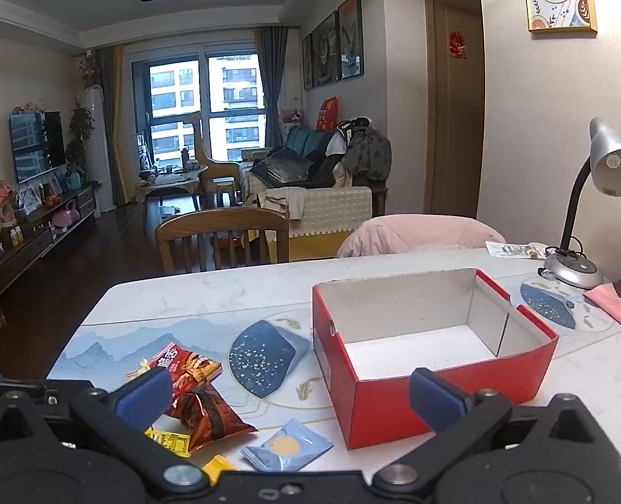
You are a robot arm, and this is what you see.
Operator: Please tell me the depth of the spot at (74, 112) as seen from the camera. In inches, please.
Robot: approx. 142.3 in
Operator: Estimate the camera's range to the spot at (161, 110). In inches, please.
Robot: approx. 178.2 in
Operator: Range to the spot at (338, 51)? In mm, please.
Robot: approx. 2893 mm
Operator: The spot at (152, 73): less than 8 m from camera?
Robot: yes
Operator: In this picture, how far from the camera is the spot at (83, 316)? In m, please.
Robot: approx. 1.934 m
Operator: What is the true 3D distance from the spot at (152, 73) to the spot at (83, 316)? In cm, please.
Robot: approx. 383.2 cm
